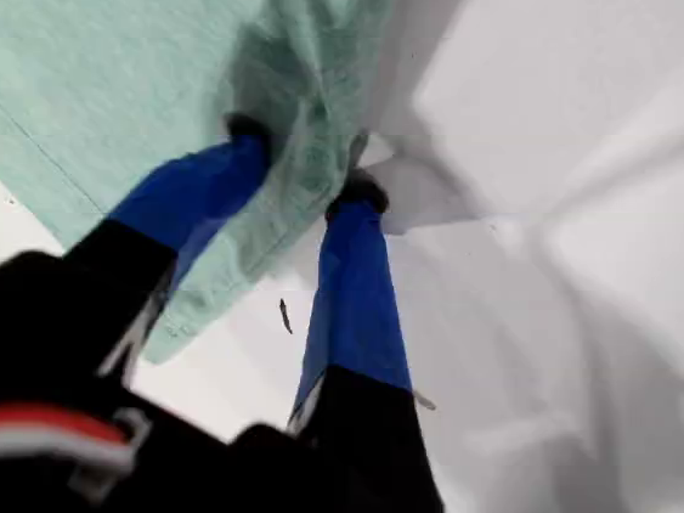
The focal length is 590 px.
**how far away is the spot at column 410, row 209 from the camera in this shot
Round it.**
16 cm

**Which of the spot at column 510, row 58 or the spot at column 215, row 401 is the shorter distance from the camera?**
The spot at column 510, row 58

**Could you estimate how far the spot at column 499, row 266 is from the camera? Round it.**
16 cm

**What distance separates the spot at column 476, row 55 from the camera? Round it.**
14 cm

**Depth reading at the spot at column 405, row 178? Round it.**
16 cm

